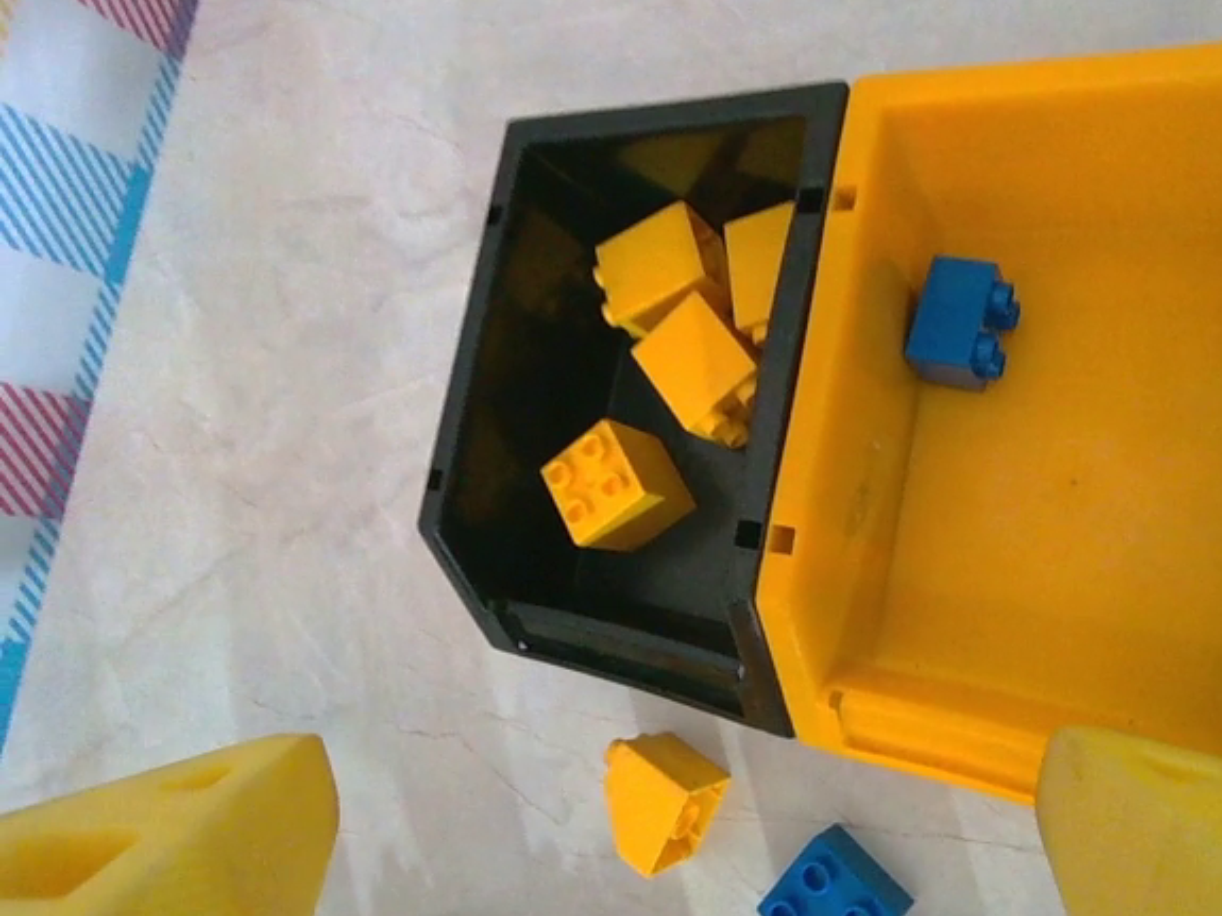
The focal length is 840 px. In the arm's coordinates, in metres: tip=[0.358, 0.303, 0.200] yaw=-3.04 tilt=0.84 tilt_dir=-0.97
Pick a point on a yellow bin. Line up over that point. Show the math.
Yellow bin: pixel (1106, 543)
Spot straight below the gripper: (941, 715)
Offset right in the image ≈ 0.042 m
Offset up in the image ≈ 0.046 m
Image right, in the arm's axes = (cos(yaw), sin(yaw)) = (cos(-3.04), sin(-3.04)) = (-0.995, -0.101)
Image up, in the arm's axes = (-sin(yaw), cos(yaw)) = (0.101, -0.995)
Move = offset right × image right + offset up × image up = 0.042 × (-0.995, -0.101) + 0.046 × (0.101, -0.995) = (-0.037, -0.050) m
New position = tip + move = (0.358, 0.303) + (-0.037, -0.050) = (0.321, 0.253) m
Length of the move = √((-0.037)² + (-0.050)²) = 0.062 m
Lined up before moving (within 0.02 m)? 0.062 ≥ 0.02, so no
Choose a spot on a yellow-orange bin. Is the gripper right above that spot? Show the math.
Yellow-orange bin: pixel (1106, 498)
Spot straight below the gripper: (941, 715)
Offset right in the image ≈ 0.044 m
Offset up in the image ≈ 0.059 m
Image right, in the arm's axes = (cos(yaw), sin(yaw)) = (cos(-3.04), sin(-3.04)) = (-0.995, -0.101)
Image up, in the arm's axes = (-sin(yaw), cos(yaw)) = (0.101, -0.995)
Move = offset right × image right + offset up × image up = 0.044 × (-0.995, -0.101) + 0.059 × (0.101, -0.995) = (-0.038, -0.063) m
New position = tip + move = (0.358, 0.303) + (-0.038, -0.063) = (0.320, 0.240) m
Length of the move = √((-0.038)² + (-0.063)²) = 0.074 m
Lined up (within 0.02 m)? 0.074 ≥ 0.02, so no
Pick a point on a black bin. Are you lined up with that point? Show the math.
Black bin: pixel (457, 479)
Spot straight below the gripper: (941, 715)
Offset right in the image ≈ -0.139 m
Offset up in the image ≈ 0.073 m
Image right, in the arm's axes = (cos(yaw), sin(yaw)) = (cos(-3.04), sin(-3.04)) = (-0.995, -0.101)
Image up, in the arm's axes = (-sin(yaw), cos(yaw)) = (0.101, -0.995)
Move = offset right × image right + offset up × image up = -0.139 × (-0.995, -0.101) + 0.073 × (0.101, -0.995) = (0.146, -0.059) m
New position = tip + move = (0.358, 0.303) + (0.146, -0.059) = (0.504, 0.244) m
Length of the move = √(0.146² + (-0.059)²) = 0.157 m
Lined up (within 0.02 m)? 0.157 ≥ 0.02, so no
